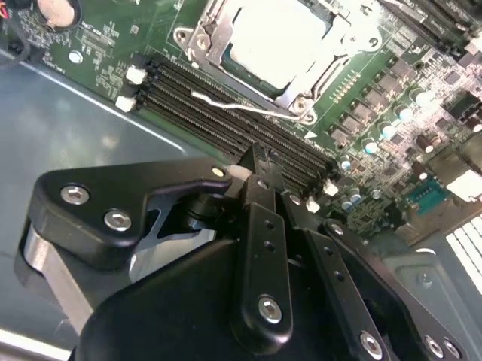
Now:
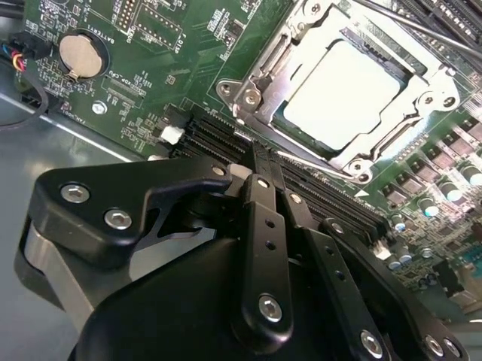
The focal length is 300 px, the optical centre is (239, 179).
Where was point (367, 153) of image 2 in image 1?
[308, 92]
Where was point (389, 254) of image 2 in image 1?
[337, 190]
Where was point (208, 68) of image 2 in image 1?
[165, 17]
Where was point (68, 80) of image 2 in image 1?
[47, 31]
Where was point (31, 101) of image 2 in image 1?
[16, 50]
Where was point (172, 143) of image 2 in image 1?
[137, 83]
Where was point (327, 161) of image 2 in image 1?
[274, 100]
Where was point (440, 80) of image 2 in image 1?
[360, 20]
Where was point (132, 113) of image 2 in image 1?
[104, 61]
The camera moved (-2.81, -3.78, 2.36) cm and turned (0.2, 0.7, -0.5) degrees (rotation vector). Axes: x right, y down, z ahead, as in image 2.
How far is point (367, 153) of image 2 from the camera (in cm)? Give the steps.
Match in image 1: (308, 92)
Lens distortion: small
Corrected for the turn = (308, 92) rotated by (-0.2, -0.7, 0.5) degrees = (305, 94)
Parallax in x = 305 - 367 = -62 px
Pixels from centre = 305 - 239 = 66 px
Depth = (focal length × move right - pixels from centre × move ahead) / parallax = (300 × (-2.81) - 66 × 2.36) / (-62) = (-843 - 155.76) / (-62) = -998.76 / (-62) = 16.1 cm
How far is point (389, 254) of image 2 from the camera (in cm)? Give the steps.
Match in image 1: (337, 190)
Lens distortion: small
Corrected for the turn = (337, 190) rotated by (-0.2, -0.7, 0.5) degrees = (333, 192)
Parallax in y = 192 - 254 = -62 px
Pixels from centre = 192 - 179 = 13 px
Depth = (focal length × move down - pixels from centre × move ahead) / parallax = (300 × (-3.78) - 13 × 2.36) / (-62) = (-1134 - 30.68) / (-62) = -1164.68 / (-62) = 18.8 cm
